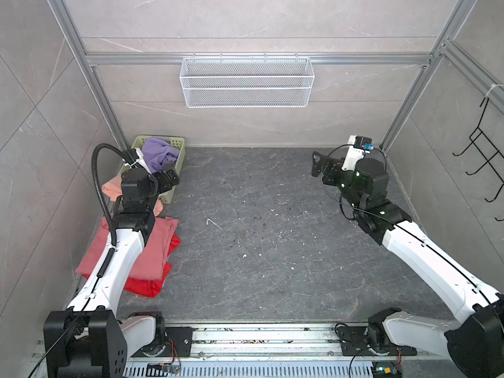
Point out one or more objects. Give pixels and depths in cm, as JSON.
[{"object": "white wire mesh basket", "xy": [207, 85], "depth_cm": 95.3}]
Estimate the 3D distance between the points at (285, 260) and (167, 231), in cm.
39.9
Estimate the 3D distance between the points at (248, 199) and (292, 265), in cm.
29.4
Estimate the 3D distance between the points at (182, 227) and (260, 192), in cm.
32.3
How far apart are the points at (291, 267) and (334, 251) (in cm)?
16.2
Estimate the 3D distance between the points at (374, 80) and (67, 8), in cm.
104.4
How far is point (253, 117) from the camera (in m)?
1.150
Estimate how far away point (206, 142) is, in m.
1.251
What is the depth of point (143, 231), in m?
0.582
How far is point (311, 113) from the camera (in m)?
1.121
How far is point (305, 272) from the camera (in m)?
0.879
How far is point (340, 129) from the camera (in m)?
1.195
